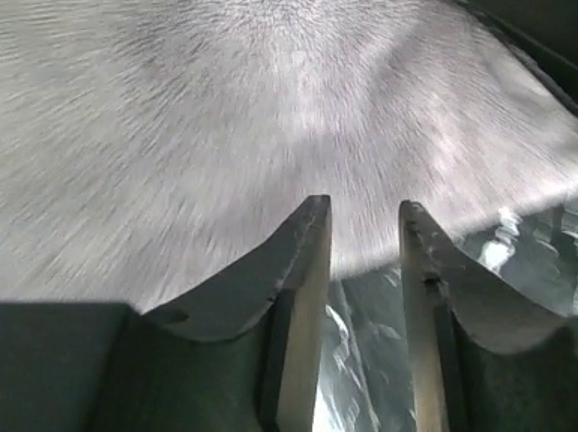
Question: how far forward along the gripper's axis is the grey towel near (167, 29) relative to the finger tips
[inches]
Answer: Roughly 2.0 inches

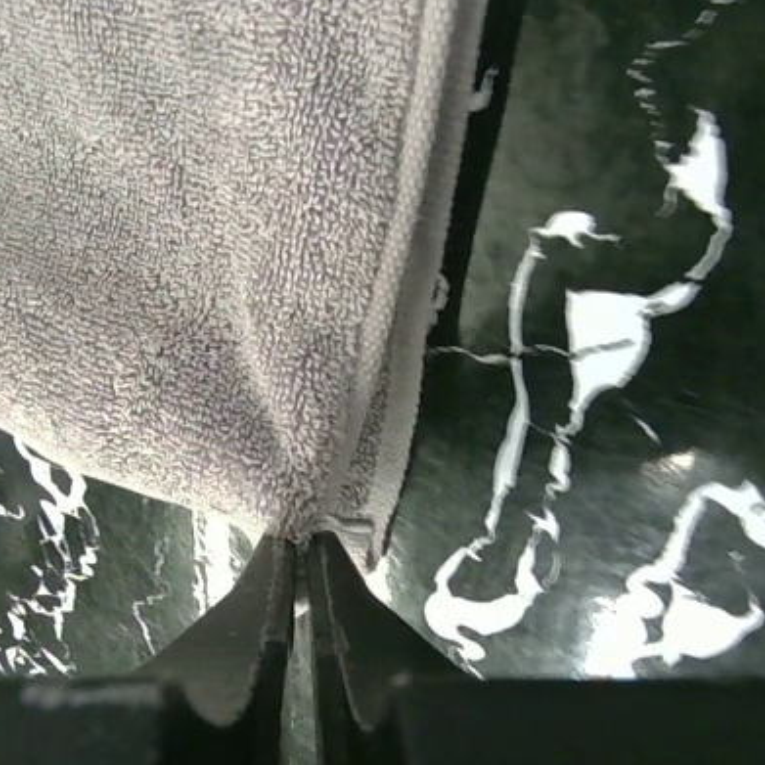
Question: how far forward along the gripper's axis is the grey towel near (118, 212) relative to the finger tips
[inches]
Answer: Roughly 2.1 inches

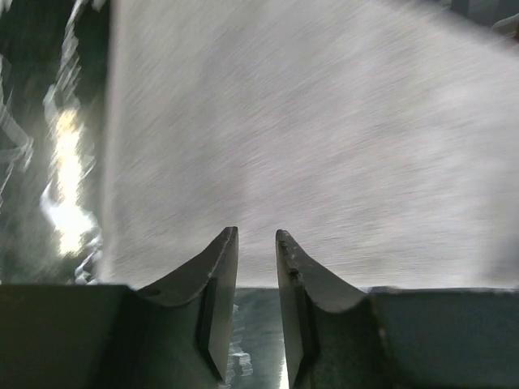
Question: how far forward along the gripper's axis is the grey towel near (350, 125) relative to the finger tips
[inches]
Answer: Roughly 3.7 inches

